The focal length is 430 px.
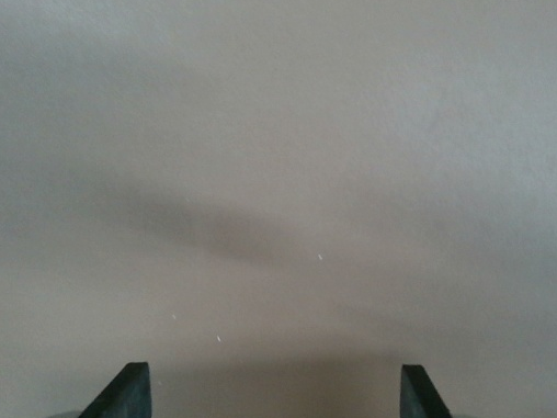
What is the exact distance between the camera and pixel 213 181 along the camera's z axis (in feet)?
0.923

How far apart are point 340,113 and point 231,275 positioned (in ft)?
0.430

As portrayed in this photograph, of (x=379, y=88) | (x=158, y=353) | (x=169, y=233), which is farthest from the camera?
(x=158, y=353)

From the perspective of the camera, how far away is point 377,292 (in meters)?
0.296

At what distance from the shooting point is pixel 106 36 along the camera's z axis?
10.35 inches

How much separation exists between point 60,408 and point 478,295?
32.4 centimetres

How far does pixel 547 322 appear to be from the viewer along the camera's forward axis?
0.978 ft

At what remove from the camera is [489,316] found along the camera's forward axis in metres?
0.298

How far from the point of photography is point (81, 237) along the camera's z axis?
0.961 ft

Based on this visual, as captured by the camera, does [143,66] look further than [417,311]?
No

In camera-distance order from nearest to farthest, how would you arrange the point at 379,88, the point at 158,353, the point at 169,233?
the point at 379,88, the point at 169,233, the point at 158,353

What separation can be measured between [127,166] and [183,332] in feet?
0.405

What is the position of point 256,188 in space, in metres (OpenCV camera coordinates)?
(-0.014, -0.013, 0.281)

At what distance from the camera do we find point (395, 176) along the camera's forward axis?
10.89 inches

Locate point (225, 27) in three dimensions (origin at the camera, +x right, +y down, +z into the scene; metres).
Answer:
(-0.031, -0.108, 0.259)

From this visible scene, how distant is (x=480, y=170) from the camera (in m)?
0.274

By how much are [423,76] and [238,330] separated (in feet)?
0.697

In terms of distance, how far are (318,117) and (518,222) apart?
154 millimetres

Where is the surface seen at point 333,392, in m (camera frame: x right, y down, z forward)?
(0.042, 0.140, 0.316)

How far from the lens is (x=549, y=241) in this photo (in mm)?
284

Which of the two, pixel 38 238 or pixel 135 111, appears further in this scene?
pixel 38 238

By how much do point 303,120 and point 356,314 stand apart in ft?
0.463

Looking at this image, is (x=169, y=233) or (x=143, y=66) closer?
(x=143, y=66)
